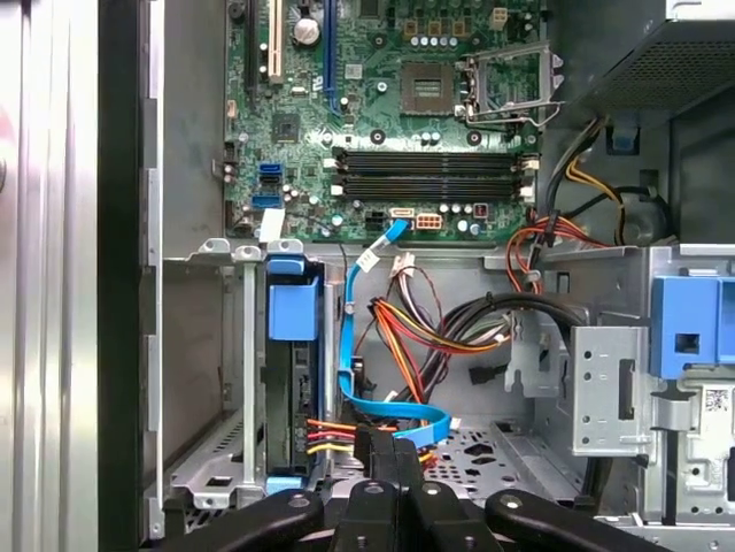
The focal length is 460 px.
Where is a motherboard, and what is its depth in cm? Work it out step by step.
Pixel: (376, 112)
Endpoints: (225, 117), (542, 122)
Apparent span = √((542 − 225)² + (122 − 117)²) = 317 px
Real span ≈ 24.1 cm
Distance from the camera = focal length × real span ÷ apparent span = 460 × 24.1 ÷ 317 = 35.0 cm
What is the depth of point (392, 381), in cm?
36.8
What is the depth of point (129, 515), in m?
0.204
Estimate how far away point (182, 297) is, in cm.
29.0
